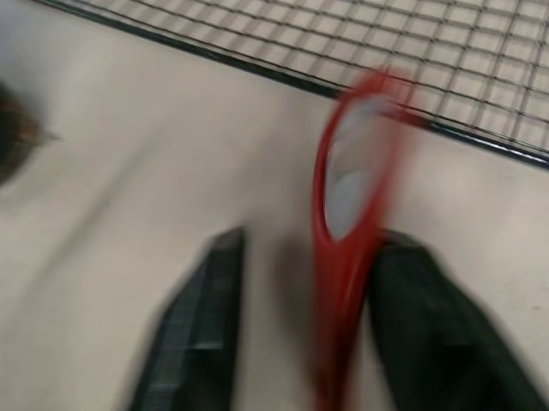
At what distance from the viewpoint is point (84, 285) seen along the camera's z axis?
0.375ft

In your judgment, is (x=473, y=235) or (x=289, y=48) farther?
(x=289, y=48)

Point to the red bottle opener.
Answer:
(346, 215)

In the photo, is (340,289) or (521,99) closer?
(340,289)

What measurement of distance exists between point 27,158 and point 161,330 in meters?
0.116

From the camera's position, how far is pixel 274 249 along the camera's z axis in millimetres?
111

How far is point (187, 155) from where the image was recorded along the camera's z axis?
131 mm

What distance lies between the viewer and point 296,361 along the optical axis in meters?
0.085

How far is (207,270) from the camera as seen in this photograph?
0.074 meters

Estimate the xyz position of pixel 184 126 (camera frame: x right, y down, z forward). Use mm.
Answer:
(-34, -32, 137)

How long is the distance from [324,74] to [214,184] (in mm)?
67

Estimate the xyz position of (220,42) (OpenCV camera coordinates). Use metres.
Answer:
(-0.022, -0.075, 0.154)

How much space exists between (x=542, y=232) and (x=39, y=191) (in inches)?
7.10

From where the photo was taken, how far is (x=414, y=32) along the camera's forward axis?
14.8 centimetres

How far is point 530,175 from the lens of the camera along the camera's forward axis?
0.382ft

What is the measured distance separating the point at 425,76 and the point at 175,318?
0.437 feet

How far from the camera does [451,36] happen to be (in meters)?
0.146

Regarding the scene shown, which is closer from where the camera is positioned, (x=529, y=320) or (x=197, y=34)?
(x=529, y=320)
